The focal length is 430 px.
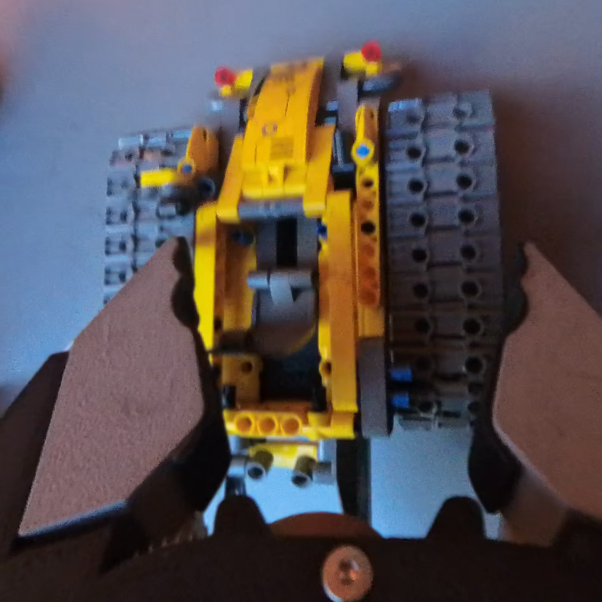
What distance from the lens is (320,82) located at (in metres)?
0.17

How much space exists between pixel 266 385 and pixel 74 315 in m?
0.14

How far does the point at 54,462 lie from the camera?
72mm

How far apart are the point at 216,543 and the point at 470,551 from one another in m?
0.03

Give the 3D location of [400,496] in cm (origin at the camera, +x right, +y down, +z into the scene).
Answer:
(4.3, 8.2, 18.4)

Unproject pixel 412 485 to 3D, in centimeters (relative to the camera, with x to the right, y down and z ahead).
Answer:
(4.8, 7.8, 18.3)

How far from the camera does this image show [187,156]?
0.531 feet

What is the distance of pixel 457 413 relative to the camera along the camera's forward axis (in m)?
0.14

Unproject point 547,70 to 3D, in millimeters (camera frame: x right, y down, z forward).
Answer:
(109, -102, 171)

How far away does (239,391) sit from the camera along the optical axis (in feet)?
0.51

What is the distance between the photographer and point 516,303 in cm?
9.9

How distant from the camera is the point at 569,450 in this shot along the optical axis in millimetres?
64

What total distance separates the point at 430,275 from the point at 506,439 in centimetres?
7.9

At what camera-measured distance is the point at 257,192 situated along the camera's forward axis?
0.495ft

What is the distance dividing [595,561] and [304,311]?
4.29 inches

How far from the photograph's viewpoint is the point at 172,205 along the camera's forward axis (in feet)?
0.54
